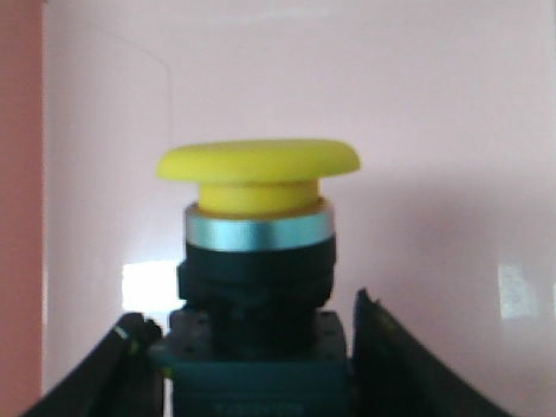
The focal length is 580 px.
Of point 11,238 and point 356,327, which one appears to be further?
point 11,238

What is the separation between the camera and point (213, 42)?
254mm

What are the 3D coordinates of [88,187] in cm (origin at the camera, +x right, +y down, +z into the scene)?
(-8.3, -0.9, 25.2)

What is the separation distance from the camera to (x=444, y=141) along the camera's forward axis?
24.4 centimetres

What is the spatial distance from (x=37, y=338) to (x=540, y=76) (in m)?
0.234

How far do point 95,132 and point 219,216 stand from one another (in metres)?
0.173

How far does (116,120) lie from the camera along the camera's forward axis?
25.3 cm

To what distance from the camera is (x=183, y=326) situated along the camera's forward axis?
4.25 inches

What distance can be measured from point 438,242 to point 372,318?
0.464 ft

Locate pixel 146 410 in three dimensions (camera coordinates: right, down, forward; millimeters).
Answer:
(-21, 33, 95)

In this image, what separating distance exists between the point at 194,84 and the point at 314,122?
55 millimetres

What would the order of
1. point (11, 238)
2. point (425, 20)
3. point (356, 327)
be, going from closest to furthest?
point (356, 327) < point (11, 238) < point (425, 20)

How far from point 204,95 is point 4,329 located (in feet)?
0.409

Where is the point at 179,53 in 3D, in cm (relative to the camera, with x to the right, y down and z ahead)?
(-4.4, -6.8, 25.4)

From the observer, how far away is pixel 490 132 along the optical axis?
0.243m

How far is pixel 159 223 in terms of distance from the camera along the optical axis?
0.248 metres

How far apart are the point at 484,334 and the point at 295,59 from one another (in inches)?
5.34

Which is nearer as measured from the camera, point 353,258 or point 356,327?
point 356,327

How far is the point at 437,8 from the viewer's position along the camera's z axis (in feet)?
0.813

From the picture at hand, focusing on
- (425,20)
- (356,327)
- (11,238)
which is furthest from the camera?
(425,20)

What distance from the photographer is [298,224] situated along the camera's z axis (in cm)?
9.9

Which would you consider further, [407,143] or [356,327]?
[407,143]

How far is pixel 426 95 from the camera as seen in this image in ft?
0.807
